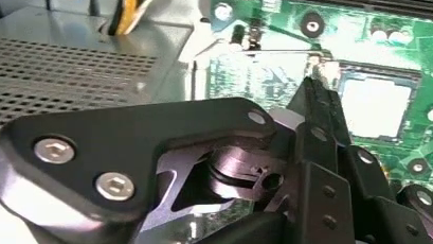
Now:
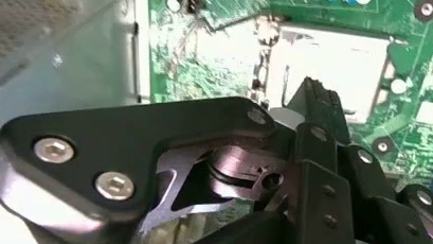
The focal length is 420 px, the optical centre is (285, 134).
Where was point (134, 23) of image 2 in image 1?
[193, 61]
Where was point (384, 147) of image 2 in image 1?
[420, 168]
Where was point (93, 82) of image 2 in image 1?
hidden
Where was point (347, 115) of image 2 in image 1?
[388, 140]
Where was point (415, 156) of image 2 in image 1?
out of view
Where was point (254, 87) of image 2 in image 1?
hidden
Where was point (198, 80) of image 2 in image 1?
hidden
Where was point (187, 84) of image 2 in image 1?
hidden
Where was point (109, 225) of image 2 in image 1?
on the gripper
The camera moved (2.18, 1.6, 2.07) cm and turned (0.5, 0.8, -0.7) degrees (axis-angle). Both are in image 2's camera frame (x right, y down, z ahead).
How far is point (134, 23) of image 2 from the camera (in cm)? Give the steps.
In image 1: (193, 61)
Lens distortion: small
With the camera's turn undone = (193, 61) rotated by (-0.5, -0.8, 0.7) degrees = (188, 63)
Shift in x = 188 - 134 = 54 px
Pixels from centre = 188 - 285 = -97 px
Depth = (focal length * move right - pixels from centre * move ahead) / shift = (420 * 2.18 - (-97) * 2.07) / 54 = (915.6 - (-200.79)) / 54 = 1116.39 / 54 = 20.7 cm
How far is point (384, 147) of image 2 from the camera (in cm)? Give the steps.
In image 1: (420, 168)
Lens distortion: small
With the camera's turn undone = (420, 168) rotated by (-0.5, -0.8, 0.7) degrees = (413, 173)
Shift in x = 413 - 384 = 29 px
Pixels from centre = 413 - 285 = 128 px
Depth = (focal length * move right - pixels from centre * move ahead) / shift = (420 * 2.18 - 128 * 2.07) / 29 = (915.6 - 264.96) / 29 = 650.64 / 29 = 22.4 cm
